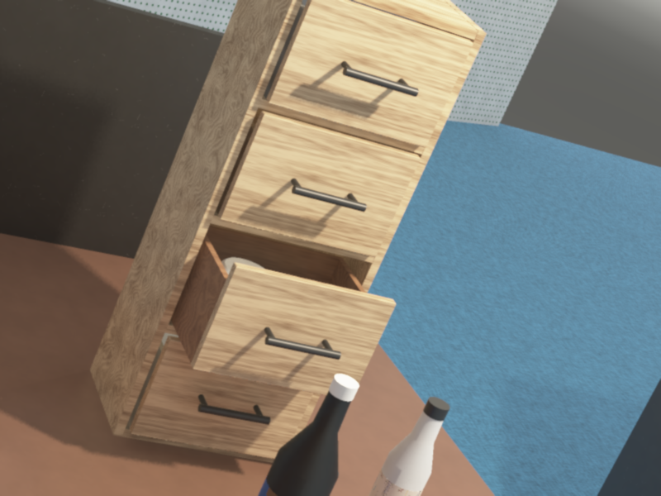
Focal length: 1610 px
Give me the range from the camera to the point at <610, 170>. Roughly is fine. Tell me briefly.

It's 745 cm away.

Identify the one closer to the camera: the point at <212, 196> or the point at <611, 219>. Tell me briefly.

The point at <212, 196>.

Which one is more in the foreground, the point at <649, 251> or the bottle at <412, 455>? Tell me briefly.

It's the bottle at <412, 455>.

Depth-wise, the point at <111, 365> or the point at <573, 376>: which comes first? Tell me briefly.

The point at <111, 365> sits closer.

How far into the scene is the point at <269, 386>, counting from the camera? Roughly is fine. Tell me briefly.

Its depth is about 216 cm.

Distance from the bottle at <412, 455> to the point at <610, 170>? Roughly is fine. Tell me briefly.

roughly 556 cm

